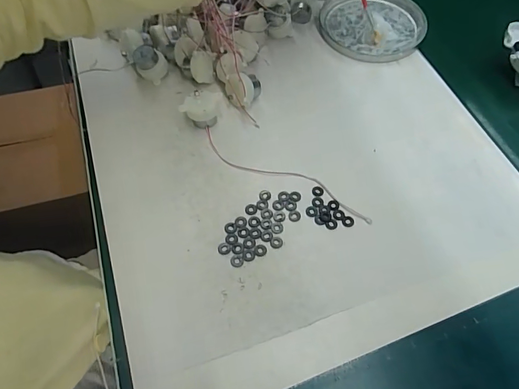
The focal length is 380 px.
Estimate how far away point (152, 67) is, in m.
0.399
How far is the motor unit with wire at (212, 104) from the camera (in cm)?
35.4
